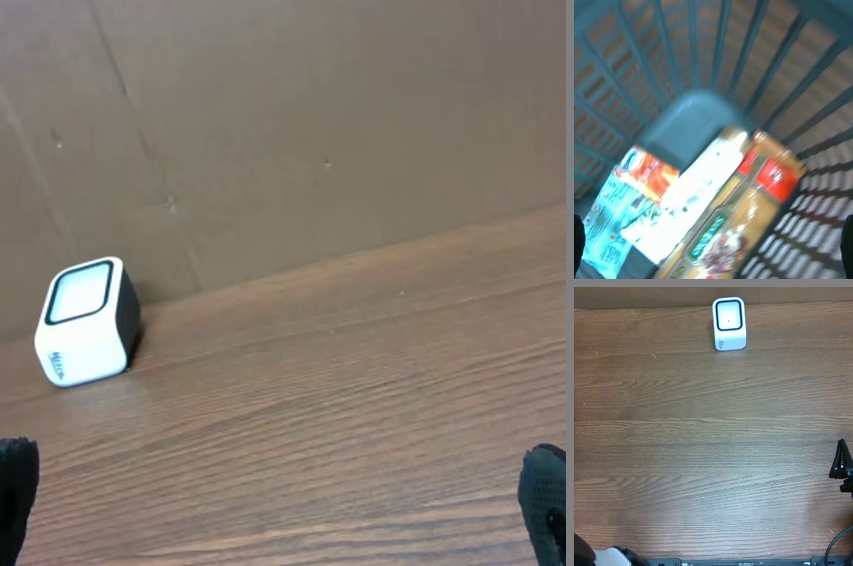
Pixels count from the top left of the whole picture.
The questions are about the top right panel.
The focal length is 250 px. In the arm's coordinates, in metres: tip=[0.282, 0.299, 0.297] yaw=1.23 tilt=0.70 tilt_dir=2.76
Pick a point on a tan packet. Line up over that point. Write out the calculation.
Tan packet: at (758, 197)
Spot straight below the gripper: (700, 210)
Error right in the picture ≈ 0.077 m
Error up in the picture ≈ 0.018 m
Picture right, in the arm's axes = (cos(yaw), sin(yaw)) = (cos(1.23), sin(1.23)) = (0.334, 0.942)
Picture up, in the arm's axes = (-sin(yaw), cos(yaw)) = (-0.942, 0.334)
Move = error right · picture right + error up · picture up = 0.077 · (0.334, 0.942) + 0.018 · (-0.942, 0.334) = (0.009, 0.079) m
Target = tip + move = (0.282, 0.299) + (0.009, 0.079) = (0.291, 0.378) m
Distance to move = √(0.009² + 0.079²) = 0.080 m
Lined up before the move (within 0.02 m)? 0.080 ≥ 0.02, so no
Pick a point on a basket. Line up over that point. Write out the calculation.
Basket: at (832, 101)
Spot straight below the gripper: (700, 210)
Error right in the picture ≈ 0.119 m
Error up in the picture ≈ 0.104 m
Picture right, in the arm's axes = (cos(yaw), sin(yaw)) = (cos(1.23), sin(1.23)) = (0.334, 0.942)
Picture up, in the arm's axes = (-sin(yaw), cos(yaw)) = (-0.942, 0.334)
Move = error right · picture right + error up · picture up = 0.119 · (0.334, 0.942) + 0.104 · (-0.942, 0.334) = (-0.058, 0.147) m
Target = tip + move = (0.282, 0.299) + (-0.058, 0.147) = (0.224, 0.446) m
Distance to move = √((-0.058)² + 0.147²) = 0.158 m
Lined up before the move (within 0.02 m)? 0.158 ≥ 0.02, so no
